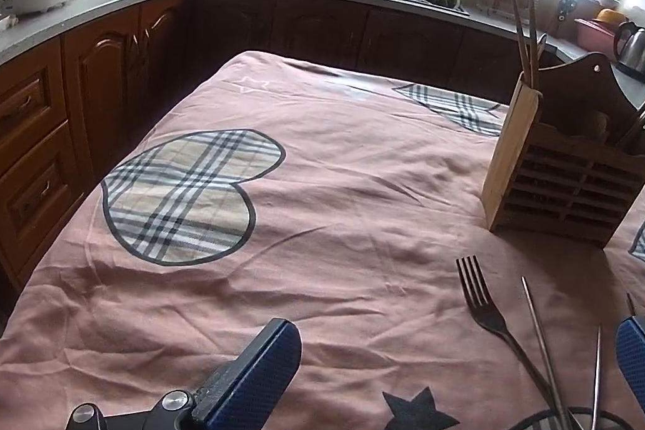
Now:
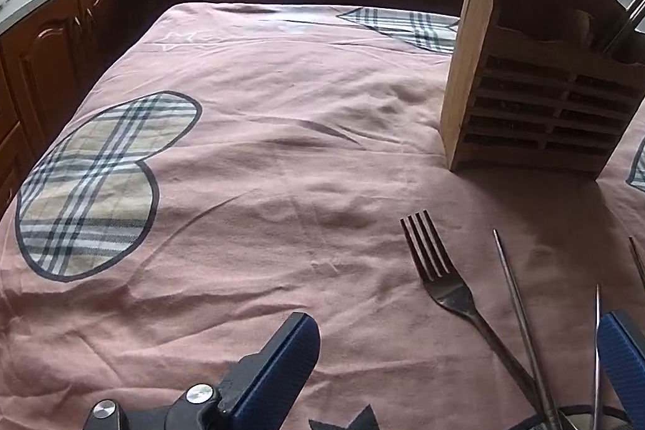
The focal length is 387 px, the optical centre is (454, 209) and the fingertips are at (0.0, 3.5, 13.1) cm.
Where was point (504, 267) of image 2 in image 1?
[529, 304]
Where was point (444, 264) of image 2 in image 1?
[485, 297]
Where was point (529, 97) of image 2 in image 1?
[556, 178]
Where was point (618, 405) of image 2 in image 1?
[616, 410]
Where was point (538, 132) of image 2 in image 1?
[560, 206]
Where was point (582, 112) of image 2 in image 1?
[596, 192]
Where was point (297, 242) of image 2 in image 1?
[374, 267]
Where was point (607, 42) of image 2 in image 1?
[619, 138]
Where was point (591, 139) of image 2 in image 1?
[601, 214]
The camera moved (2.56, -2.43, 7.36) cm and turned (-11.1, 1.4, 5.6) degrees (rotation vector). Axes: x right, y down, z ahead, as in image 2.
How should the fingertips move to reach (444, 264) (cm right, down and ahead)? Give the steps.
In image 1: (485, 297)
Lens distortion: small
With the camera's turn undone = (485, 297) rotated by (11.1, -1.4, -5.6) degrees = (479, 218)
Shift in y = 218 - 264 = -46 px
Pixels from centre = 218 - 209 = 9 px
Depth = (focal length · move down - pixels from centre · move ahead) / shift = (387 · (-2.43) - 9 · 7.36) / (-46) = (-940.41 - 66.24) / (-46) = -1006.65 / (-46) = 21.9 cm
Right of the camera = (x - centre x) · depth / focal length = (444 - 454) · 21.9 / 387 = -0.6 cm
Down from the camera = (y - centre y) · depth / focal length = (264 - 209) · 21.9 / 387 = 3.1 cm
From the fingertips = (right, down, depth) - fingertips = (-0.6, 3.1, 21.9) - (0.0, 3.5, 13.1) = (-0.6, -0.4, 8.8) cm
Would the fingertips close on that exact spot? no
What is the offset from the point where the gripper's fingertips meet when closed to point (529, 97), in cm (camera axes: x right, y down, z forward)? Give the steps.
In image 1: (556, 178)
Lens distortion: small
With the camera's turn undone = (556, 178) rotated by (11.1, -1.4, -5.6) degrees = (542, 91)
Shift in x = 542 - 529 = 13 px
Pixels from centre = 542 - 454 = 88 px
Depth = (focal length · move right - pixels from centre · move ahead) / shift = (387 · 2.56 - 88 · 7.36) / 13 = (990.72 - 647.68) / 13 = 343.04 / 13 = 26.4 cm
Right of the camera ≈ 5.4 cm
Down from the camera ≈ -7.9 cm
From the fingertips = (right, down, depth) - fingertips = (5.4, -7.9, 26.4) - (0.0, 3.5, 13.1) = (5.4, -11.4, 13.3) cm
Would the fingertips close on that exact spot? no
